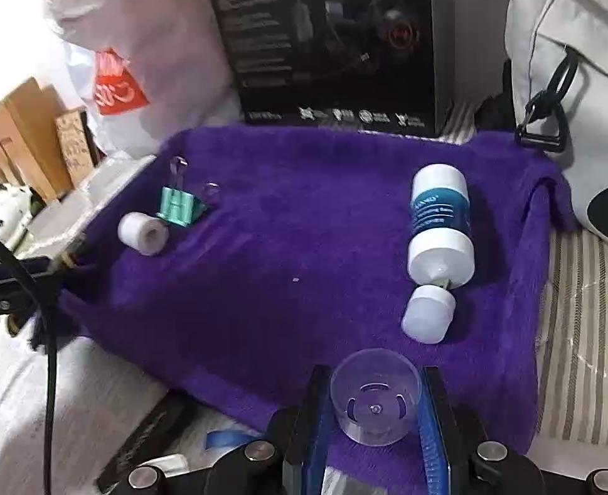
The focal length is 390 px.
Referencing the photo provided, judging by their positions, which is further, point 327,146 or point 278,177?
point 278,177

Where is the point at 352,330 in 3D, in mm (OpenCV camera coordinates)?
(25, 45, 203)

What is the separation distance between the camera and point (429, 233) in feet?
0.629

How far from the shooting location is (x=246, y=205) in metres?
0.306

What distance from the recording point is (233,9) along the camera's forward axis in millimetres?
314

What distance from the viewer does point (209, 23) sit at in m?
0.341

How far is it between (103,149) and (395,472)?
0.515m

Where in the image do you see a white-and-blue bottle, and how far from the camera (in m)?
(440, 225), 0.193 m

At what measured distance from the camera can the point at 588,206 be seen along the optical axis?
7.39 inches

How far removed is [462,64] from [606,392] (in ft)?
1.091

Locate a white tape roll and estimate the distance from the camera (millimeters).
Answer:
(141, 232), 280 millimeters

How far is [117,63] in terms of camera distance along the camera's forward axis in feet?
1.036

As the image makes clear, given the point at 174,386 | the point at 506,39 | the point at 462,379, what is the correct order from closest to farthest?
the point at 462,379 < the point at 174,386 < the point at 506,39

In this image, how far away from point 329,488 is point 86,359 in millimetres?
198

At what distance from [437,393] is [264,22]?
0.337 metres

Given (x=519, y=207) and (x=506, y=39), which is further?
(x=506, y=39)

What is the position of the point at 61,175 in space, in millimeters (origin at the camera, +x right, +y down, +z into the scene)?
(-603, -184, 804)

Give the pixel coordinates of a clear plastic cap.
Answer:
[376,405]

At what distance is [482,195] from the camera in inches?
9.15

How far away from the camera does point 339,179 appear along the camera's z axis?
0.293 metres

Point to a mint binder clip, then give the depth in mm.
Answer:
(179,204), 308 mm
